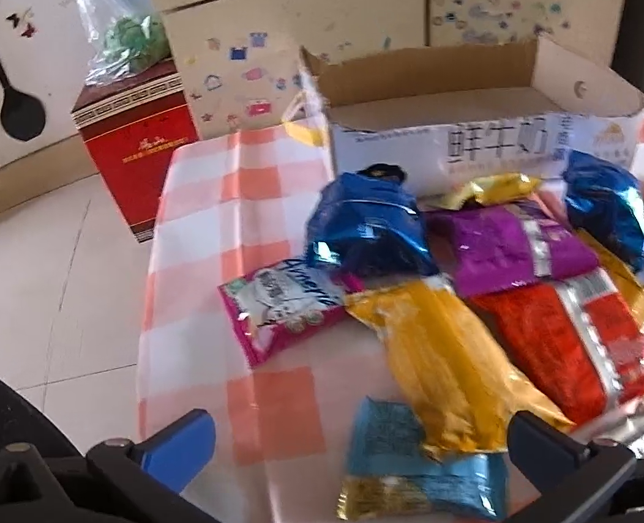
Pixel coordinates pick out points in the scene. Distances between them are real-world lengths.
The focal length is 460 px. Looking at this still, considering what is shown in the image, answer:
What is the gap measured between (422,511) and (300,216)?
0.240m

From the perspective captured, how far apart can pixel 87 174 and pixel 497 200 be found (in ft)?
3.342

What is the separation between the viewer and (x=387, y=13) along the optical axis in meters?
0.424

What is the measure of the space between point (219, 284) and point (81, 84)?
821 millimetres

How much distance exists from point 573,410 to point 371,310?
0.129 metres

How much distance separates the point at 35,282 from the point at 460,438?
89.5 cm

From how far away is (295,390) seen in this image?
0.260 meters

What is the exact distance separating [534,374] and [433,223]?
135 mm

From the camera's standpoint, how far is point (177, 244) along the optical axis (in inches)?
14.20

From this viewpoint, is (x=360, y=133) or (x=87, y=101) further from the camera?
(x=87, y=101)

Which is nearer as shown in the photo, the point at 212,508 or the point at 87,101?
the point at 212,508

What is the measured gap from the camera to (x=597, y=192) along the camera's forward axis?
26.5 centimetres

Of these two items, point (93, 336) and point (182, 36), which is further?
point (93, 336)

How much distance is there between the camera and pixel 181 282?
333 millimetres

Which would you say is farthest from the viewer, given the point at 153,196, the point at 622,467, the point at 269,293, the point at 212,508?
the point at 153,196

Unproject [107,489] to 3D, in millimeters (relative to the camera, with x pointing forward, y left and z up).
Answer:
(76, 44, -44)

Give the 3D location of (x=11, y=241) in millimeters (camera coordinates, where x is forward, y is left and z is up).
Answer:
(913, 748, 68)

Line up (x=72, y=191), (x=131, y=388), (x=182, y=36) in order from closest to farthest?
(x=182, y=36)
(x=131, y=388)
(x=72, y=191)

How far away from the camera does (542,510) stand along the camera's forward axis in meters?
0.061

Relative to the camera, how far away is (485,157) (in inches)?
12.95

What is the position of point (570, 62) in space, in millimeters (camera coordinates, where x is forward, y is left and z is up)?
(404, -258, 222)

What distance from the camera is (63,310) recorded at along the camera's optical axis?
0.733 meters

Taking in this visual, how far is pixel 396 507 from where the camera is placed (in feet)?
0.639
